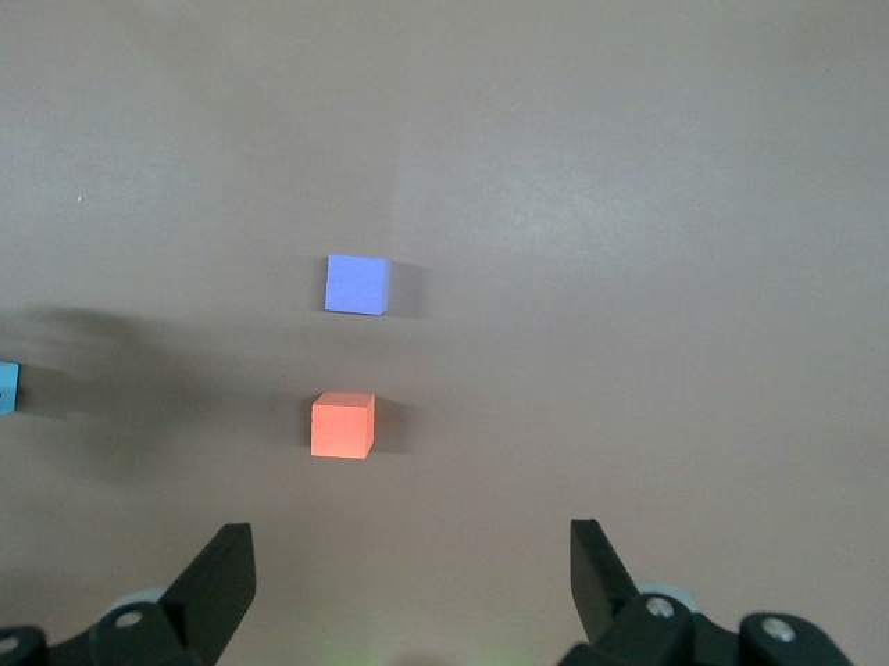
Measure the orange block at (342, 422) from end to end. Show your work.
Physical size ~ 7.4 cm
Edges: (340, 456), (344, 392)
Size in pixels = sqrt((344 - 340)**2 + (456 - 392)**2) = 64 px
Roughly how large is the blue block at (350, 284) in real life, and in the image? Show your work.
Physical size ~ 6.5 cm
Edges: (326, 282), (387, 287)
Size in pixels = sqrt((387 - 326)**2 + (287 - 282)**2) = 61 px
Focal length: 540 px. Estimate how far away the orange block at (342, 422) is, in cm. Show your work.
Distance from the camera = focal length * physical size / size in pixels = 540 * 7.4 / 64 = 62.4 cm
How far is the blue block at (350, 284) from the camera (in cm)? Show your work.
Distance from the camera = focal length * physical size / size in pixels = 540 * 6.5 / 61 = 57.5 cm
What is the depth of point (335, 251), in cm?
63.3
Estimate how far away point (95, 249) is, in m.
0.640
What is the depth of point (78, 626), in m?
0.711
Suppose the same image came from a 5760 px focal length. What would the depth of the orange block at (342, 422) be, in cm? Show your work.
Distance from the camera = focal length * physical size / size in pixels = 5760 * 7.4 / 64 = 666.0 cm
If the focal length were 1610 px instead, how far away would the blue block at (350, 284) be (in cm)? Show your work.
Distance from the camera = focal length * physical size / size in pixels = 1610 * 6.5 / 61 = 171.6 cm
